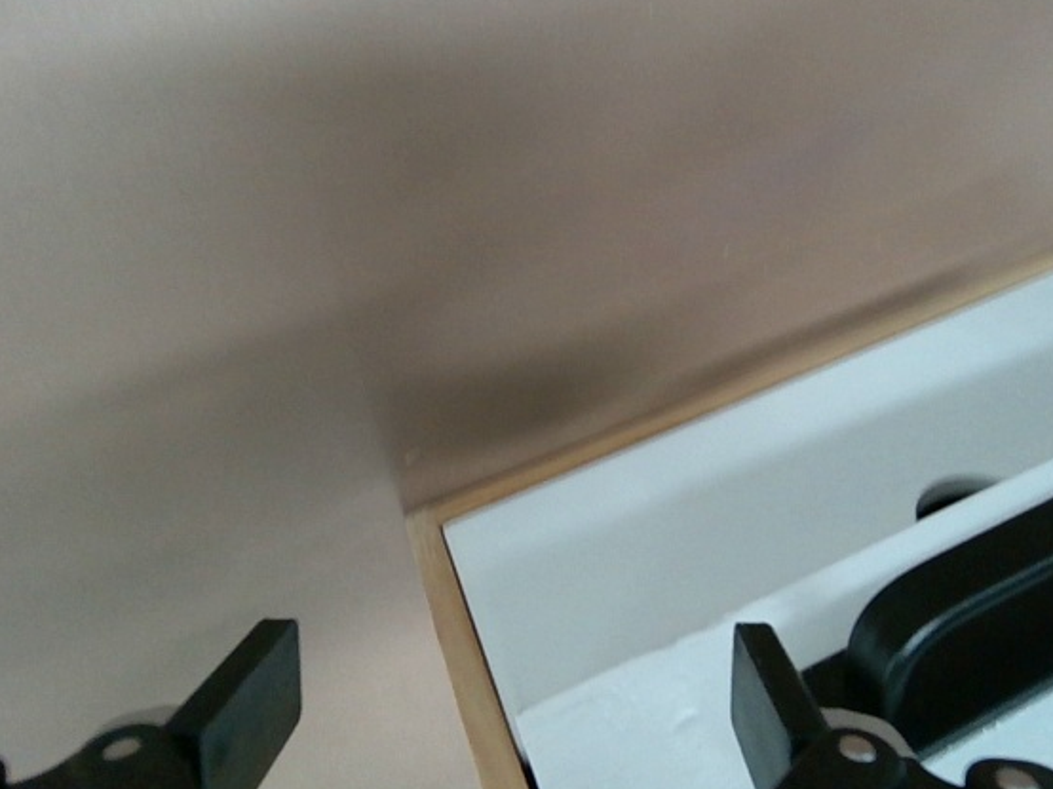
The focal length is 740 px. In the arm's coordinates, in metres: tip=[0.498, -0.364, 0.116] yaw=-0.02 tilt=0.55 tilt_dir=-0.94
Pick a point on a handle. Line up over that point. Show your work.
Handle: at (1015, 582)
Going straight down, the gripper lands at: (412, 374)
Error right in the picture ~ 0.132 m
Error up in the picture ~ -0.016 m
Picture right, in the arm's axes = (cos(yaw), sin(yaw)) = (cos(-0.02), sin(-0.02)) = (1.000, -0.020)
Picture up, in the arm's axes = (-sin(yaw), cos(yaw)) = (0.020, 1.000)
Move = error right * picture right + error up * picture up = 0.132 * (1.000, -0.020) + (-0.016) * (0.020, 1.000) = (0.132, -0.019) m
New position = tip + move = (0.498, -0.364) + (0.132, -0.019) = (0.630, -0.383) m
Distance to move = sqrt(0.132**2 + (-0.019)**2) = 0.133 m
Already lined up (within 0.02 m)? 0.133 >= 0.02, so no
